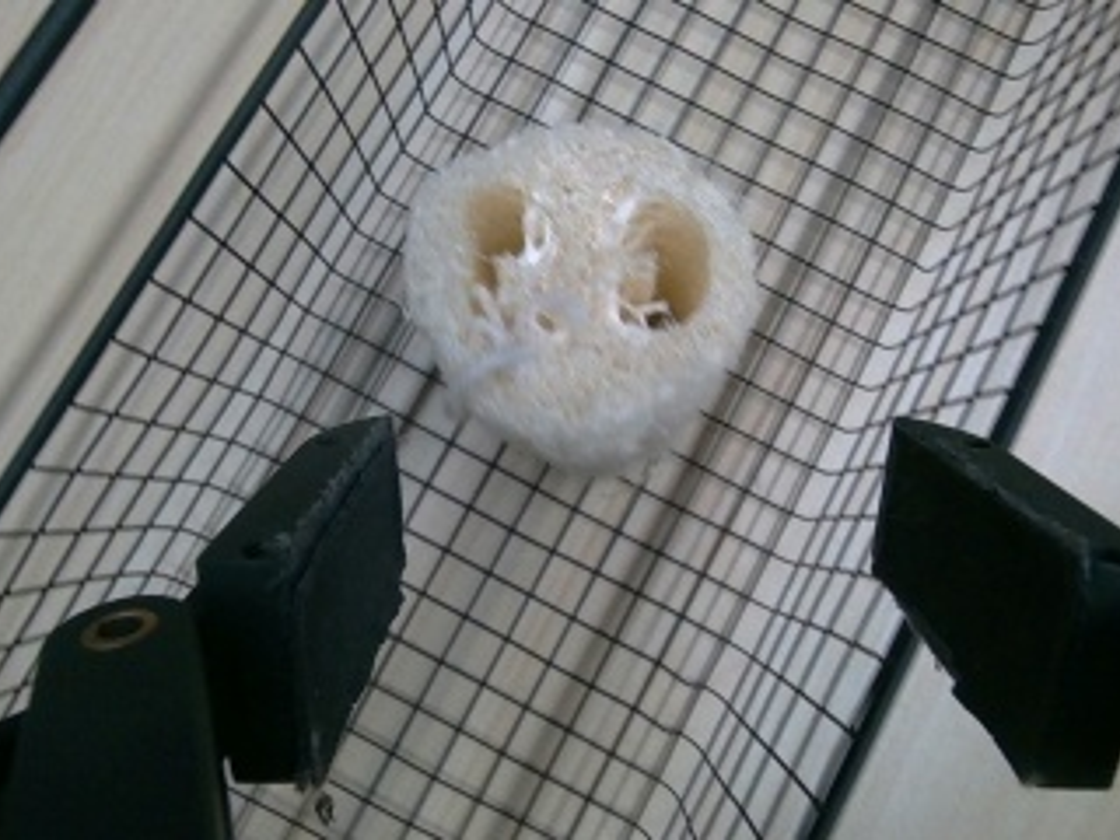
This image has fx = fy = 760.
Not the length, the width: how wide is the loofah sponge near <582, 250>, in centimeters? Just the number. 6.1
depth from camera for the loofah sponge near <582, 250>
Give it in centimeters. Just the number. 12.9
